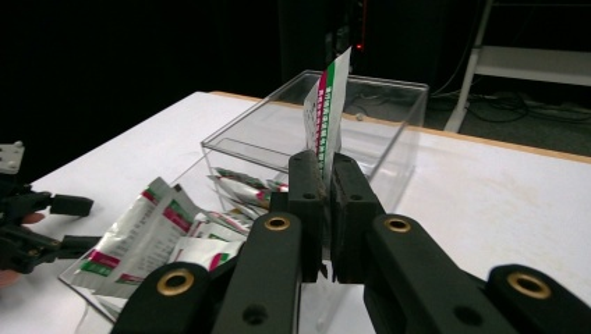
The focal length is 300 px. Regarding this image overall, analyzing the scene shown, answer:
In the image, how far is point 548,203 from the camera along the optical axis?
322 mm

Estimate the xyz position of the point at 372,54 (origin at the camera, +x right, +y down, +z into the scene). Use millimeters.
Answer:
(474, -682, 1840)

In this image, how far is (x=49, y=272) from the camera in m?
0.316

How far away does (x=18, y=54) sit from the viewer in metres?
0.957

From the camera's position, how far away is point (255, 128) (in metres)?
0.332

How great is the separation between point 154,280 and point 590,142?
201.9 centimetres

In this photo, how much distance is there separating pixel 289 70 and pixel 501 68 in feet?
3.575

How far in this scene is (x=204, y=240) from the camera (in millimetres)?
220

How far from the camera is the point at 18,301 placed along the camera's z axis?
0.958 feet

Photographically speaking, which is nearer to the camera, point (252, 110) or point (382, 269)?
point (382, 269)

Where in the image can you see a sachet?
[325, 110]

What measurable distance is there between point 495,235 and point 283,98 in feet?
0.881

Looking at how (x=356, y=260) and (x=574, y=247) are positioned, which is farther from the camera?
(x=574, y=247)

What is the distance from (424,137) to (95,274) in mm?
421

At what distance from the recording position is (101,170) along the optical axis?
459 mm

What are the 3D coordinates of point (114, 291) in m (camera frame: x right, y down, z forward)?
(-0.116, 0.081, 0.194)

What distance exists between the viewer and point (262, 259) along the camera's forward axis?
0.061m

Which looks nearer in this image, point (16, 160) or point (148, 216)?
point (148, 216)
